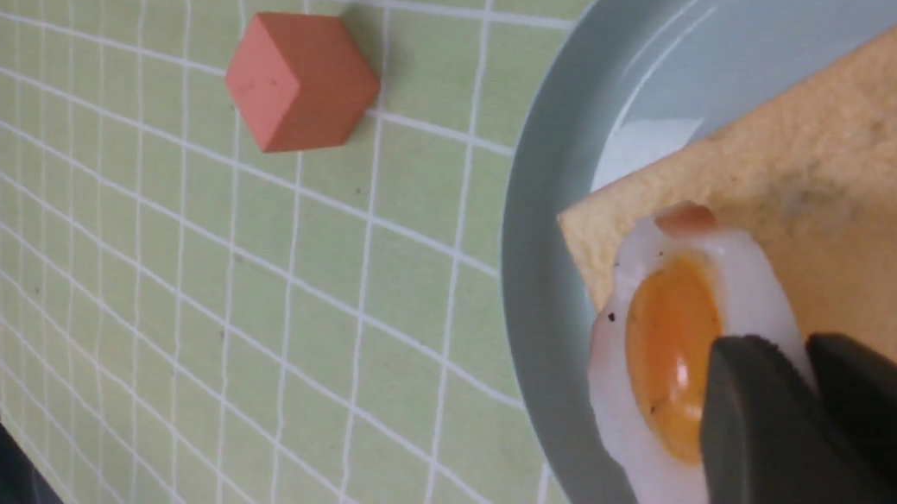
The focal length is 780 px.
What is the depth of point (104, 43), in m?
0.455
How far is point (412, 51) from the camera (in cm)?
27.5
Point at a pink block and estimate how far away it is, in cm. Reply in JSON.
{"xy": [300, 78], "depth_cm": 26.5}
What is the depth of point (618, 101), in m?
0.214
